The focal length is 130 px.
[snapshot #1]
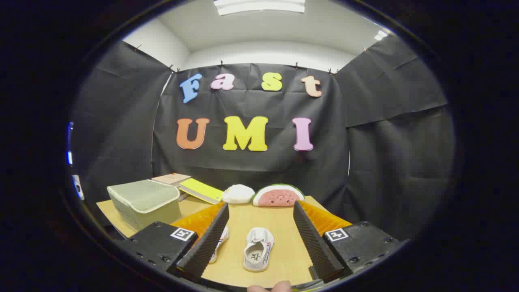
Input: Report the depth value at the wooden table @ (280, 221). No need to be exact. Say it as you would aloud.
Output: forty-seven centimetres
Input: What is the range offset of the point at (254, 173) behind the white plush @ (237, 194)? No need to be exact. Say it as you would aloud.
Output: thirty-two centimetres
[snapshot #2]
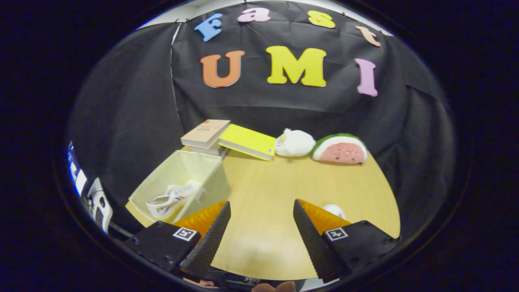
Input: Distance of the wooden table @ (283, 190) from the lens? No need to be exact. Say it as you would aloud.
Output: forty-four centimetres
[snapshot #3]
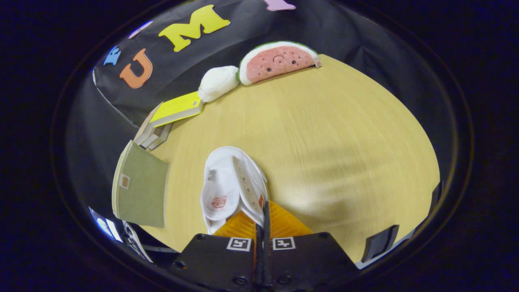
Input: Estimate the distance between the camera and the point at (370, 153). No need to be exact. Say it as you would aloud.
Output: fifteen centimetres
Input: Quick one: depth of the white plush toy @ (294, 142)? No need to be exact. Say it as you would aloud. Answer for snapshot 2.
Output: fifty-seven centimetres
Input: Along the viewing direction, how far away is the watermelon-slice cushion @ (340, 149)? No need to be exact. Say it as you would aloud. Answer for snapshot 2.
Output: fifty-one centimetres
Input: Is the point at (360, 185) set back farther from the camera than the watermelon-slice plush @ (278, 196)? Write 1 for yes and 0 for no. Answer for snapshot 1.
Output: 1
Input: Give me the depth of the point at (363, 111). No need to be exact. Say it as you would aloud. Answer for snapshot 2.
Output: sixty-six centimetres
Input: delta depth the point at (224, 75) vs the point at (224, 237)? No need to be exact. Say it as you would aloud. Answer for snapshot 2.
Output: forty-four centimetres
